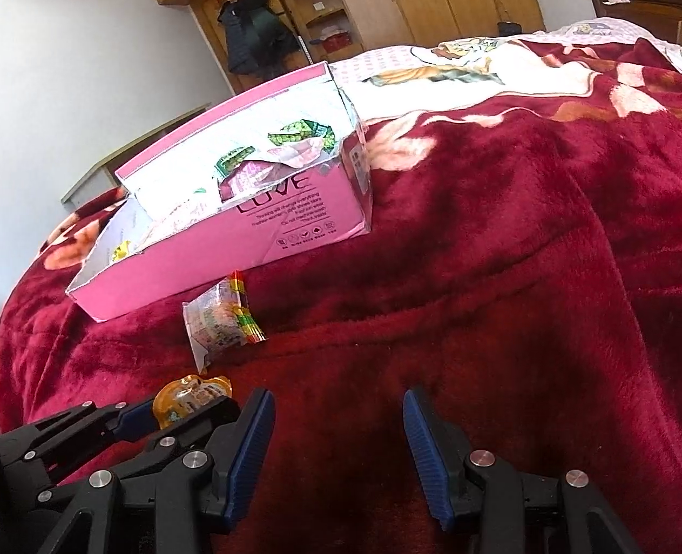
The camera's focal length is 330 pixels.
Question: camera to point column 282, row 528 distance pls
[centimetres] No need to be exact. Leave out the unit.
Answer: 9

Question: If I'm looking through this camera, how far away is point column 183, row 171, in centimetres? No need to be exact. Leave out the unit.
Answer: 33

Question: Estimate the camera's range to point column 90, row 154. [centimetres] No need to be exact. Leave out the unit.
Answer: 141

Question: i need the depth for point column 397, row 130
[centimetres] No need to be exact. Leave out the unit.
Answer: 29

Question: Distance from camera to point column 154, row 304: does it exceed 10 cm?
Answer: Yes

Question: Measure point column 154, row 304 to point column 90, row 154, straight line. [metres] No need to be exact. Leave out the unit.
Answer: 1.90

